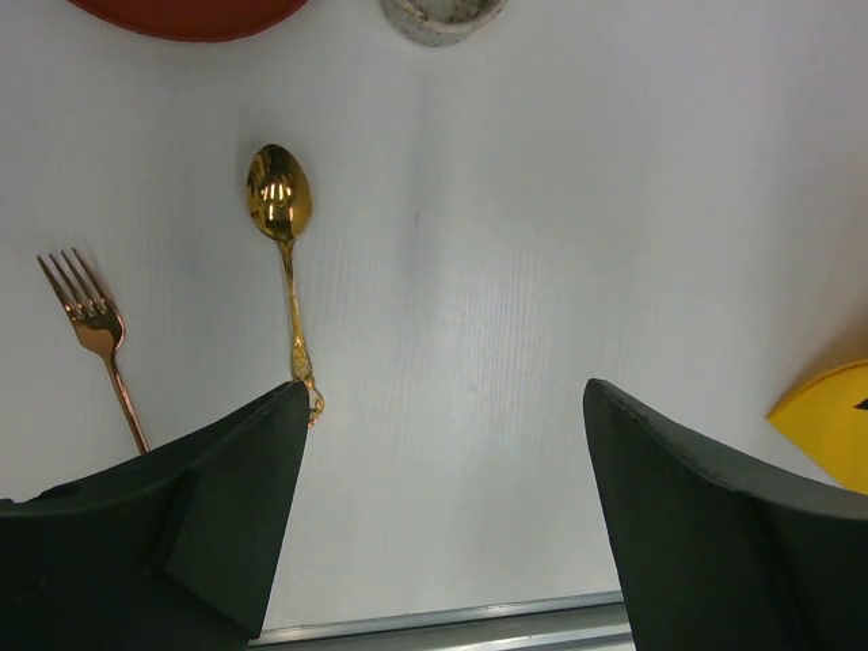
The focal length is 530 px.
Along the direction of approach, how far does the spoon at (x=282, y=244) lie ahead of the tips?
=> 14.8 cm.
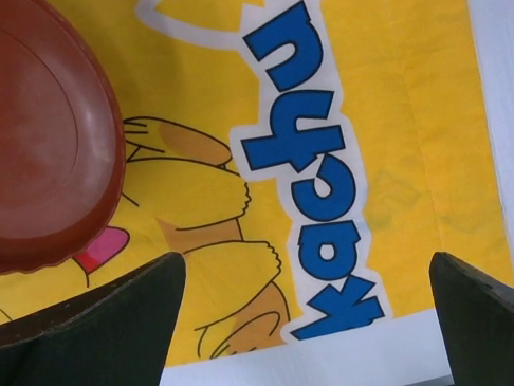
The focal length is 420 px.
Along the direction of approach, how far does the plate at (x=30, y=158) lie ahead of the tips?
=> 10.6 cm.
